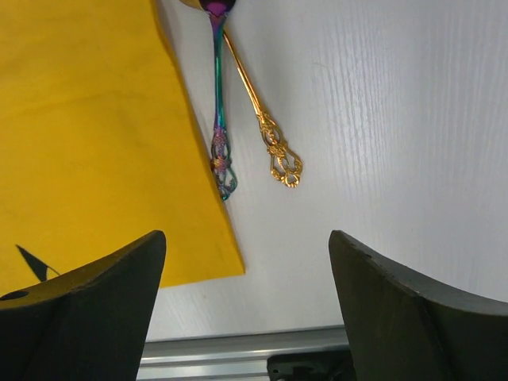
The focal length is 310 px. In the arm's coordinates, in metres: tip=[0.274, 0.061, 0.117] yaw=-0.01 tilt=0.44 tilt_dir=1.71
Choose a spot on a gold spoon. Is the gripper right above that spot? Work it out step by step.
Gold spoon: at (286, 166)
Going straight down, the gripper lands at: (257, 158)
Offset right in the picture ≈ 0.024 m
Offset up in the picture ≈ -0.005 m
Picture right, in the arm's axes = (cos(yaw), sin(yaw)) = (cos(-0.01), sin(-0.01)) = (1.000, -0.010)
Picture up, in the arm's axes = (-sin(yaw), cos(yaw)) = (0.010, 1.000)
Move = offset right × picture right + offset up × picture up = 0.024 × (1.000, -0.010) + (-0.005) × (0.010, 1.000) = (0.024, -0.005) m
Goal = tip + move = (0.274, 0.061) + (0.024, -0.005) = (0.298, 0.056) m
Length of the move = √(0.024² + (-0.005)²) = 0.025 m
Lined up (within 0.02 m)? 0.025 ≥ 0.02, so no
